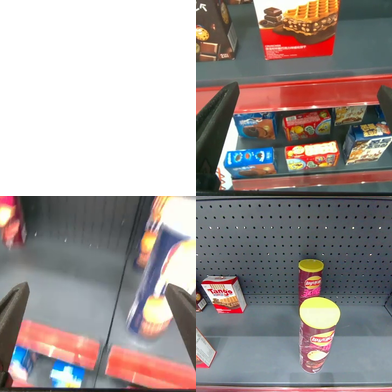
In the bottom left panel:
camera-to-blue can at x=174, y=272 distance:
21.9 cm
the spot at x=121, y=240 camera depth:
49.6 cm
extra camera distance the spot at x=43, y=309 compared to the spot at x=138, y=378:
4.9 cm
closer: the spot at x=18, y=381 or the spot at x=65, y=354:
The spot at x=65, y=354
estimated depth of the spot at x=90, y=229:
50.7 cm
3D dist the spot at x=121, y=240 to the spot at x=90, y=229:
9.4 cm
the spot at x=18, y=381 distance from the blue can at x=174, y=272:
60.9 cm
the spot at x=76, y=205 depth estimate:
48.0 cm
